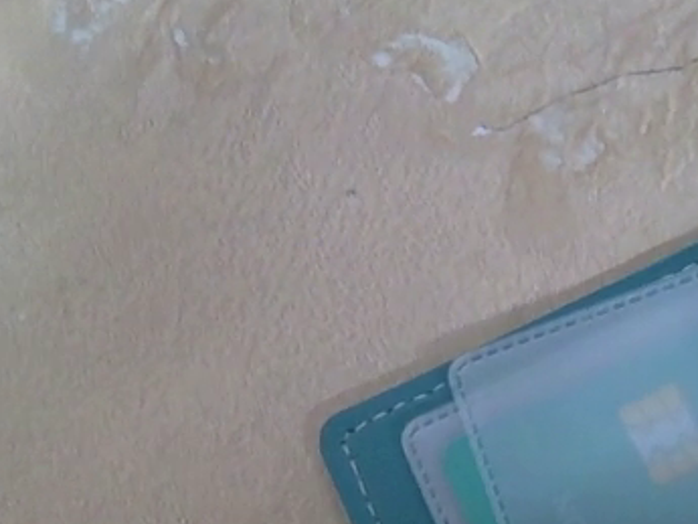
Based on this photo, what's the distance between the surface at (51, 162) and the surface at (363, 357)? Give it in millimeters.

I'd say 62 mm.

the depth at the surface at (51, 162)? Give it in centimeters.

It's 13.1 cm away.

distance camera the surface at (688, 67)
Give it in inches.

Roughly 4.3 in.

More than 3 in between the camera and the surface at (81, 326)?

yes

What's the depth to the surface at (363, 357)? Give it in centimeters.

I'd estimate 11.4 cm.

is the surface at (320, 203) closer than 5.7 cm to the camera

no

